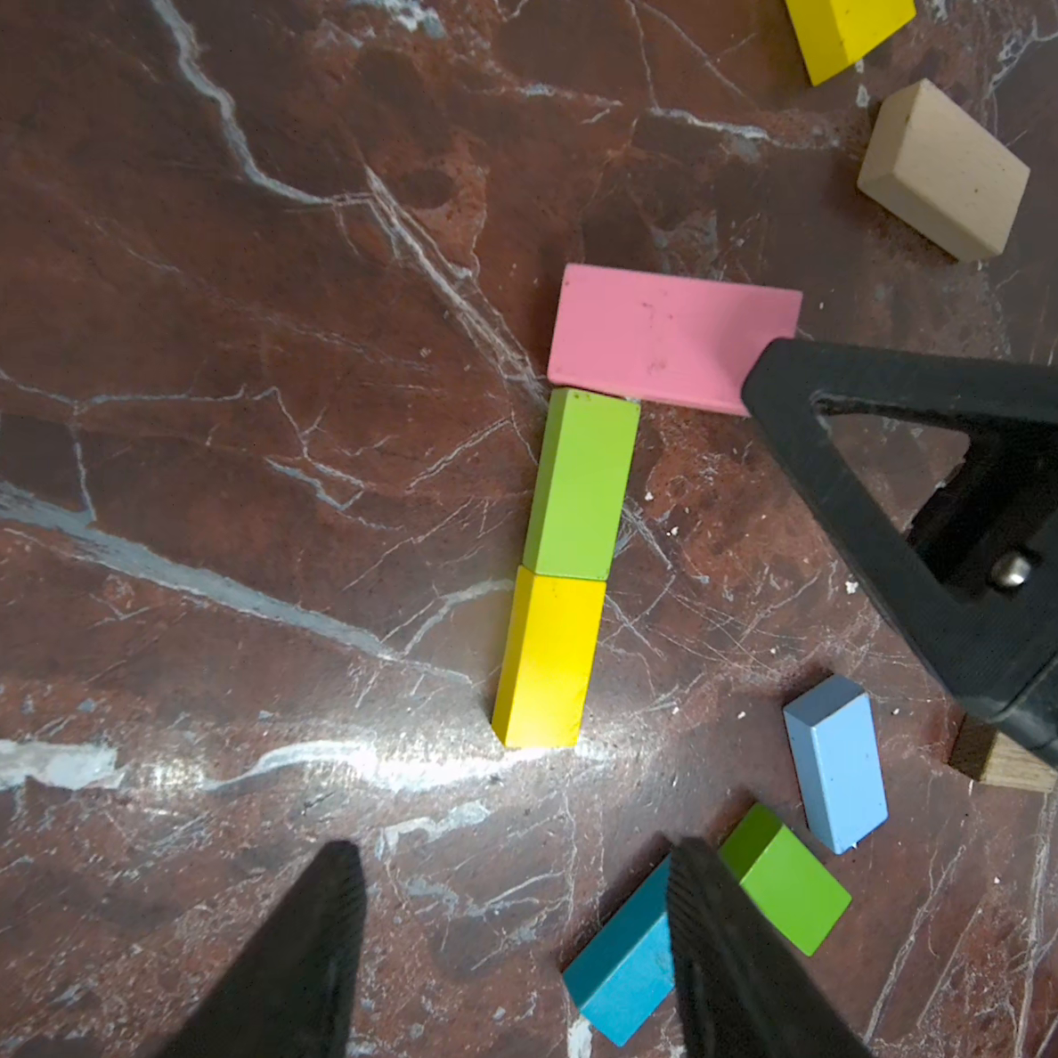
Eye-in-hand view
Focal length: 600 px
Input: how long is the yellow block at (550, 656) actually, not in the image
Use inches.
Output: It's 1.9 inches long.
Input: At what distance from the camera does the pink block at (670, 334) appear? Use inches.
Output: 6.1 inches or so.
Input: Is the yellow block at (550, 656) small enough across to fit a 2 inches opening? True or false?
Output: true
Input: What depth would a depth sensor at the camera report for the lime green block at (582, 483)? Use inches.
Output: About 6.7 inches from the camera.
